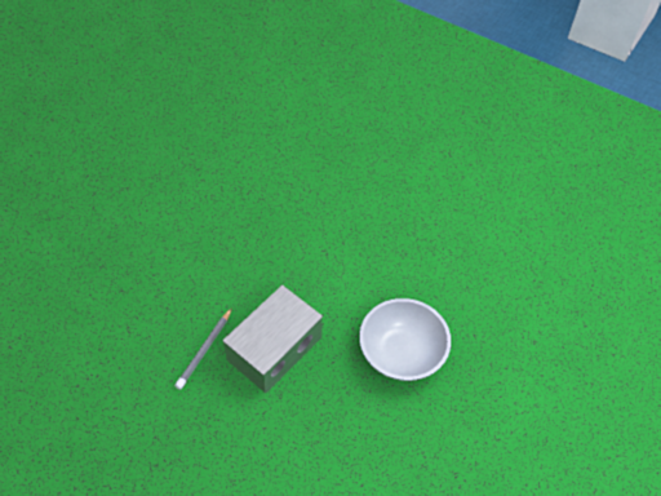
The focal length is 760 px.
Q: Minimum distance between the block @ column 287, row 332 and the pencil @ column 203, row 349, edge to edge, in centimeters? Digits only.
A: 2.2
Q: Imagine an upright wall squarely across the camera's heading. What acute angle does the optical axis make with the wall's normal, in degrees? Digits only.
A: 55
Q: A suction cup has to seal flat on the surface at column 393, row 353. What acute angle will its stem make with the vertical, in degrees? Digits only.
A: 0
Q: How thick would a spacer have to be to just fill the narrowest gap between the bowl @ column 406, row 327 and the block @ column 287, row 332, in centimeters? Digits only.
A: 3.8
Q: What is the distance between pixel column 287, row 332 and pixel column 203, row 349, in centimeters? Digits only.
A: 9.2
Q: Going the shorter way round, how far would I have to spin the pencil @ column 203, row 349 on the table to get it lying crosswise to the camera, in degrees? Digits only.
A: 63
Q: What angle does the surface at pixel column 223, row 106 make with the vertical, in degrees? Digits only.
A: 90
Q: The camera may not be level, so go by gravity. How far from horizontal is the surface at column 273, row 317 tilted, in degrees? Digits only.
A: 0
